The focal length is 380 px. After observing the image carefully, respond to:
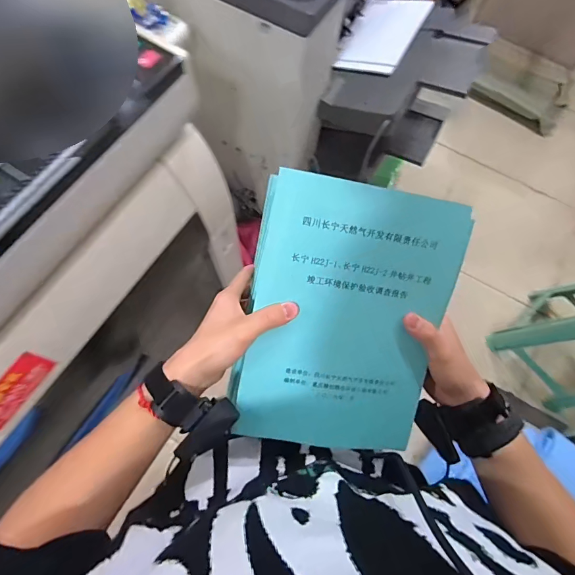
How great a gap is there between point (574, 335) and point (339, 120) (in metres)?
1.106

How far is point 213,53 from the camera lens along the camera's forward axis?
0.979 meters

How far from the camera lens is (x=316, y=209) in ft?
1.233

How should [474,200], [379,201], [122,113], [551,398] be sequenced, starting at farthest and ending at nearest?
[474,200] > [551,398] > [122,113] > [379,201]

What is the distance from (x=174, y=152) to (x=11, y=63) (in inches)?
11.44

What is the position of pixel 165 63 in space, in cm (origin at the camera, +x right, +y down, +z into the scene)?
(-19.1, -35.2, 56.3)

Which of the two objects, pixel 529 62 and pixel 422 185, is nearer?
pixel 422 185

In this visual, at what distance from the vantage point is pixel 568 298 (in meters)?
1.673

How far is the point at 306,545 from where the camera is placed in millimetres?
246

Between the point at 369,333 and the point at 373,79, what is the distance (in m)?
0.941

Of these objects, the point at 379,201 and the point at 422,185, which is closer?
the point at 379,201

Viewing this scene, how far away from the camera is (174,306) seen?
121.9 centimetres

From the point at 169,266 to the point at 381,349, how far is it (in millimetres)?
902

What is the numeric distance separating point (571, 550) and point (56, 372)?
32.44 inches

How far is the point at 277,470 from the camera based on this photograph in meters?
0.447

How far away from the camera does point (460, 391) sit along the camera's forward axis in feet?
1.419

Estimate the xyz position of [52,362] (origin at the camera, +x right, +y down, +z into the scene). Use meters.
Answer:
(-0.457, 0.142, 0.741)

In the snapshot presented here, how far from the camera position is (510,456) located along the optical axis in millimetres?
425

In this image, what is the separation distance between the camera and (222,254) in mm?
1155

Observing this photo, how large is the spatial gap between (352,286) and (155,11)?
852mm

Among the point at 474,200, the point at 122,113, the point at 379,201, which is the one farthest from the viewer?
the point at 474,200

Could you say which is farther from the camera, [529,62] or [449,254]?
[529,62]

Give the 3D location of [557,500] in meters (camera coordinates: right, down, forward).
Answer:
(0.279, 0.218, 0.410)
